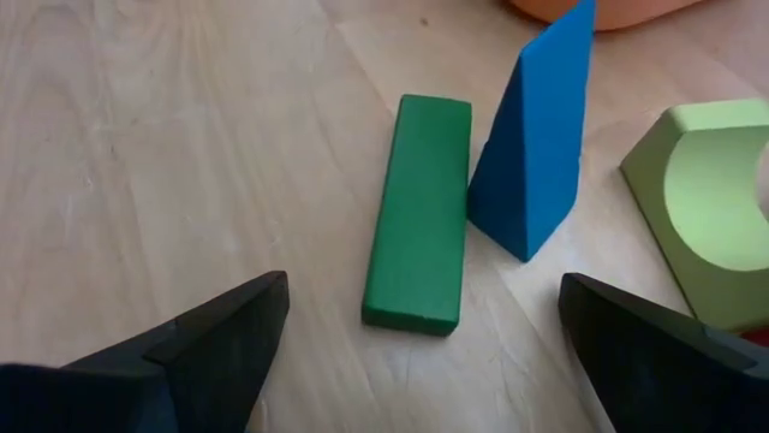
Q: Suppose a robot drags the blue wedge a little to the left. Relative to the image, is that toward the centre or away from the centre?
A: toward the centre
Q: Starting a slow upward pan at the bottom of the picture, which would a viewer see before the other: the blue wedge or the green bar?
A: the green bar
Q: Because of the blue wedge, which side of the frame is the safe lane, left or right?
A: left
